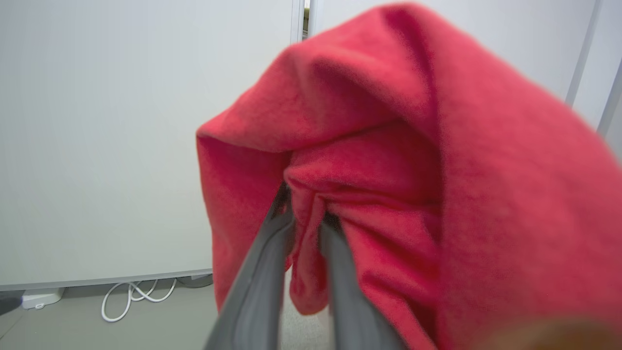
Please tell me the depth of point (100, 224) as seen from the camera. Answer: Its depth is about 63.1 cm.
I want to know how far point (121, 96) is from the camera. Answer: Approximately 55.0 cm.
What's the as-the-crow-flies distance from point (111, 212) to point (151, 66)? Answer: Around 40.0 cm.
